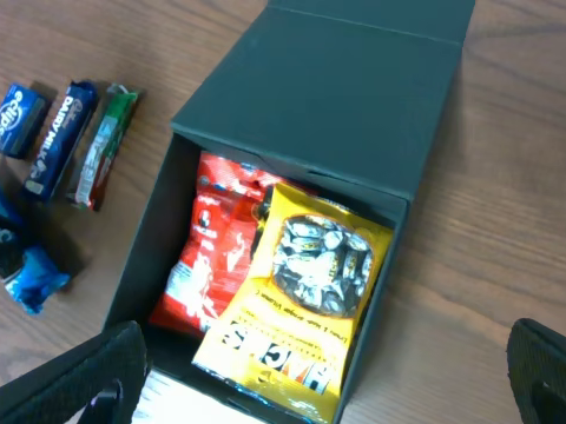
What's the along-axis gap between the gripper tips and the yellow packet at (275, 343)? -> 148 millimeters
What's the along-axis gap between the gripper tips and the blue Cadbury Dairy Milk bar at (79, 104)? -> 340 millimeters
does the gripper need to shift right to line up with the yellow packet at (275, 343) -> No
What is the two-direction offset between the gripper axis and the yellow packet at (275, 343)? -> 35 millimeters left, then 140 millimeters down
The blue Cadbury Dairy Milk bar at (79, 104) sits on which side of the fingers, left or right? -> Left
